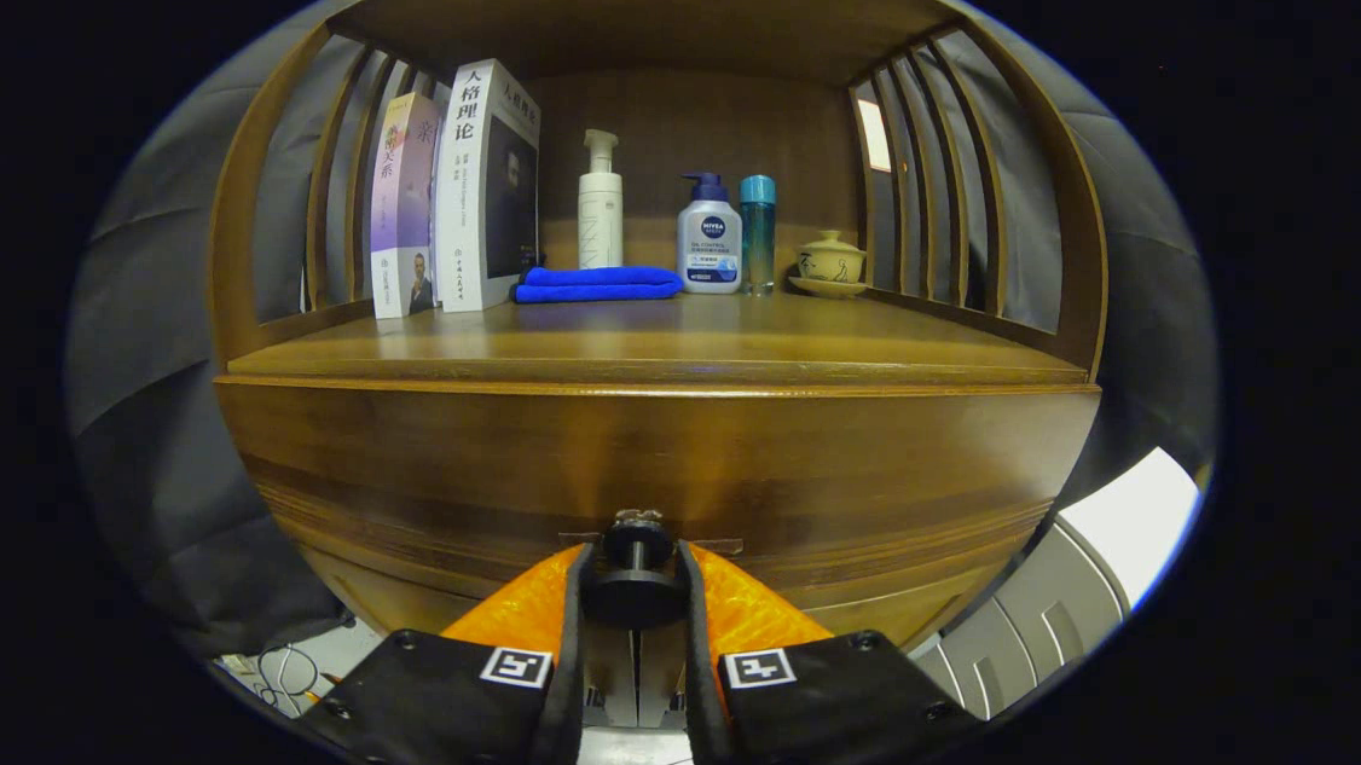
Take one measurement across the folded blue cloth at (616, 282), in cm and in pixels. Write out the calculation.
True size ≈ 13.4 cm
Edges: (517, 286), (683, 281)
Size in pixels = sqrt((683 - 517)^2 + (286 - 281)^2) = 166 px
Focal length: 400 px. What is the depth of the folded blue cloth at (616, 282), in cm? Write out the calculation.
Distance from the camera = focal length * true size / size in pixels = 400 * 13.4 / 166 = 32.3 cm
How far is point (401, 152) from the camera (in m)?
0.21
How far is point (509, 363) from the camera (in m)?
0.13
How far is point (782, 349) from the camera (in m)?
0.14
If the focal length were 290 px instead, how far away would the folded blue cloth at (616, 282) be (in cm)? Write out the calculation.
Distance from the camera = focal length * true size / size in pixels = 290 * 13.4 / 166 = 23.4 cm
